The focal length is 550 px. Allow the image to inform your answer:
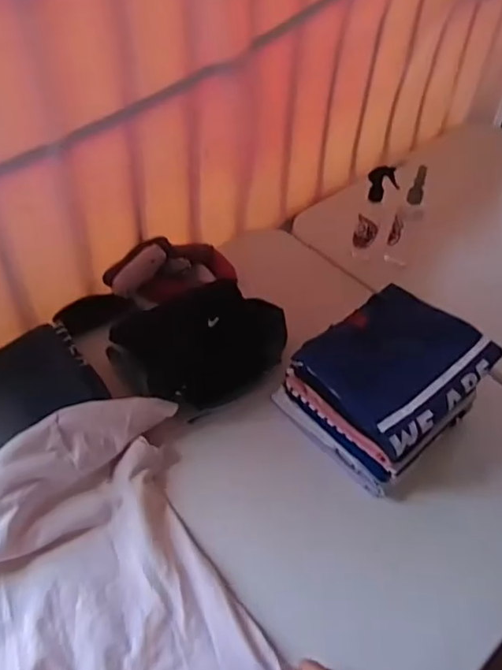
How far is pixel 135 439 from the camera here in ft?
2.534

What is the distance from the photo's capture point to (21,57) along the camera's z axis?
632 mm

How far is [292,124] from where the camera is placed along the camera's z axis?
1.061 metres

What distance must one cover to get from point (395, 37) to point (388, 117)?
196mm

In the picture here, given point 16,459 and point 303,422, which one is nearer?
point 16,459

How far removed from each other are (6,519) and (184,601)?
23.9cm

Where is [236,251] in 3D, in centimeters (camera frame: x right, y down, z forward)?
(-3.1, -17.5, 114.2)

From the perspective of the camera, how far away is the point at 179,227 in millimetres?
1021

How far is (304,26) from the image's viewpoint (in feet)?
2.992

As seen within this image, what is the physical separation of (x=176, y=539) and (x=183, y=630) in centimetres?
10.3

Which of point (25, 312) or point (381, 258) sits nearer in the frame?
point (25, 312)

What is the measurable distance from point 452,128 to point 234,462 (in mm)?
1125

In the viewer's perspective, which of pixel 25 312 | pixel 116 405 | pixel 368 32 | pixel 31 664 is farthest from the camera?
pixel 368 32

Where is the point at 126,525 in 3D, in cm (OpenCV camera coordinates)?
(-16.0, 24.2, 72.2)

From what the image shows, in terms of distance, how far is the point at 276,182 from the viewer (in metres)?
1.147

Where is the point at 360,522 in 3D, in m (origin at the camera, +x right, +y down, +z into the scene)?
(0.164, 0.282, 0.866)

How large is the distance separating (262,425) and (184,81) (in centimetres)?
53.7

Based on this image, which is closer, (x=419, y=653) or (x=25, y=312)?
(x=419, y=653)

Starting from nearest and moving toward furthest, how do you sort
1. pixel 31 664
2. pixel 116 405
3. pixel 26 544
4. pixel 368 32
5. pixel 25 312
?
pixel 31 664
pixel 26 544
pixel 116 405
pixel 25 312
pixel 368 32

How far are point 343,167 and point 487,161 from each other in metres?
0.597

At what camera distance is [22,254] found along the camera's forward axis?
2.692ft

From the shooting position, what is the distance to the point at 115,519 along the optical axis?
73.0 cm

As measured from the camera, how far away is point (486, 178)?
5.404 feet
